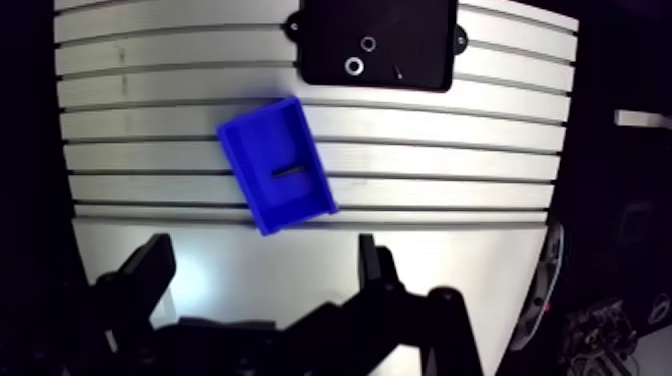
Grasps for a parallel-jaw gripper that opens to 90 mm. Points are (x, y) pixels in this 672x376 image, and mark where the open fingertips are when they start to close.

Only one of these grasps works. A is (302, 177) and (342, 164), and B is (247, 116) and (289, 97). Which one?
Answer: A

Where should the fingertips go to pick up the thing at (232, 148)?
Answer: [[227, 176], [256, 156]]

